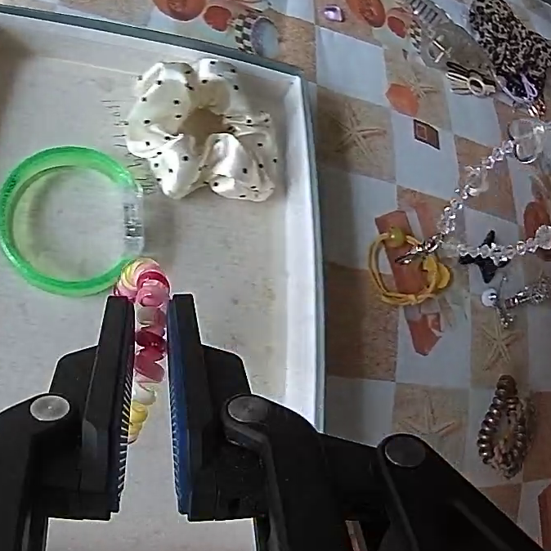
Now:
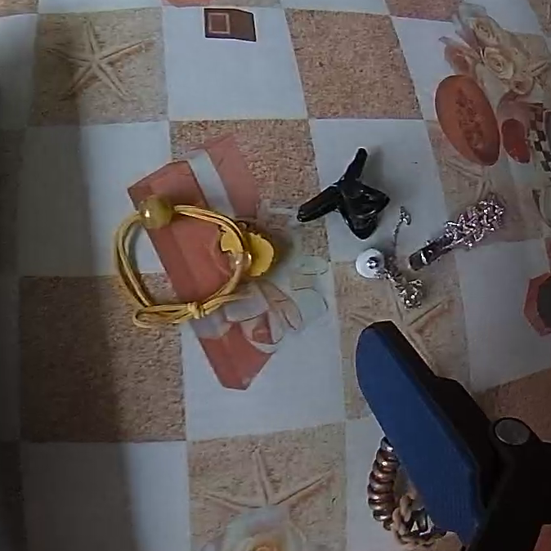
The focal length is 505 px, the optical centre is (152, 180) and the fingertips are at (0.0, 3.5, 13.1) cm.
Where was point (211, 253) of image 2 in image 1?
[416, 269]
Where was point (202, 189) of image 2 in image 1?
[412, 230]
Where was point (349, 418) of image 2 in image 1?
[471, 388]
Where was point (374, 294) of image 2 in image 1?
[488, 317]
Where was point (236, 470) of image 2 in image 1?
[417, 406]
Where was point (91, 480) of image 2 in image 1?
[341, 401]
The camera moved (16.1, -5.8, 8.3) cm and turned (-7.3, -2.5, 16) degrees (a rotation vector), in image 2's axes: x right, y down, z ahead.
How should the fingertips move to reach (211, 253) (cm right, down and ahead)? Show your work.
Same point in image 1: (416, 269)
Lens distortion: too large to triangulate
Depth ≈ 20.0 cm
Right of the camera = (x − centre x) × depth ÷ focal length = (211 − 152) × 20.0 ÷ 505 = 2.3 cm
Down from the camera = (y − centre y) × depth ÷ focal length = (253 − 180) × 20.0 ÷ 505 = 2.9 cm
Offset = (right, down, depth) − fingertips = (2.3, 2.9, 20.0) − (0.0, 3.5, 13.1) = (2.3, -0.6, 6.9) cm
If I closed now, would that point be between the fingertips? no
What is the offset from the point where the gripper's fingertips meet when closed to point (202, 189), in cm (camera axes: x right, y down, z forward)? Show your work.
Same point in image 1: (412, 230)
Lens distortion: too large to triangulate
Depth ≈ 21.0 cm
Right of the camera = (x − centre x) × depth ÷ focal length = (202 − 152) × 21.0 ÷ 505 = 2.1 cm
Down from the camera = (y − centre y) × depth ÷ focal length = (189 − 180) × 21.0 ÷ 505 = 0.4 cm
Offset = (right, down, depth) − fingertips = (2.1, 0.4, 21.0) − (0.0, 3.5, 13.1) = (2.1, -3.1, 7.9) cm
If I closed now, would that point be between the fingertips? no
